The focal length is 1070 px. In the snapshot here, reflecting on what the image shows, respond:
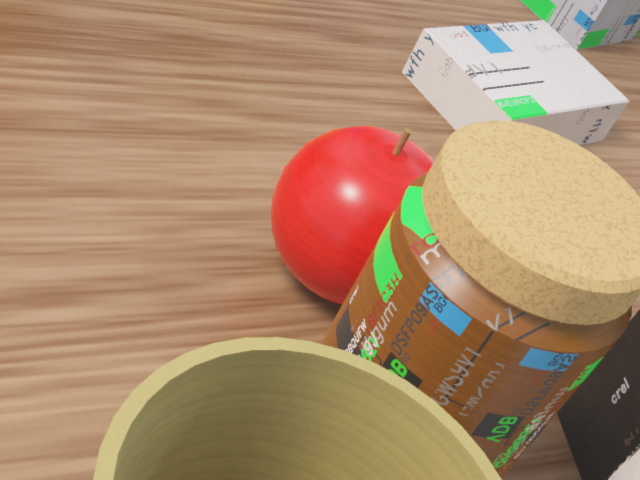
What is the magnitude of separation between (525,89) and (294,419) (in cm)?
32.0

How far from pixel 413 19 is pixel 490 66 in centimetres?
8.1

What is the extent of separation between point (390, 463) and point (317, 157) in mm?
165

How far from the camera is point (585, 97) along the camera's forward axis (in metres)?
0.512

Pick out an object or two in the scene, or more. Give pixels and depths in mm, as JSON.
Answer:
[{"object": "box", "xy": [513, 79], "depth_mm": 499}]

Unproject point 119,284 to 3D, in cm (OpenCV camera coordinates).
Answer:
(-6.6, 1.5, 35.4)

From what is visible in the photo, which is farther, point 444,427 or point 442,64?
point 442,64

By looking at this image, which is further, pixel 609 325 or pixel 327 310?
pixel 327 310

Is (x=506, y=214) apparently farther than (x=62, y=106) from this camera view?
No

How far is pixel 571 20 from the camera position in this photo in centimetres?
60.7

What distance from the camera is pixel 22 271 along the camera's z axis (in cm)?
34.3

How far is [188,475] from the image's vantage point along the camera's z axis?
0.700 ft

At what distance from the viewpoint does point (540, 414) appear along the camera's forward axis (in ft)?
0.889

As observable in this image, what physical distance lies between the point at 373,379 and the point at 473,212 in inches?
2.26

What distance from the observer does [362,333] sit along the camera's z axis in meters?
0.276

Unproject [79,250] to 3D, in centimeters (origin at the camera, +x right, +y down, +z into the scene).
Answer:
(-8.1, 0.4, 35.9)

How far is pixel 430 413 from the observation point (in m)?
0.201

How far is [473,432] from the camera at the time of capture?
270mm
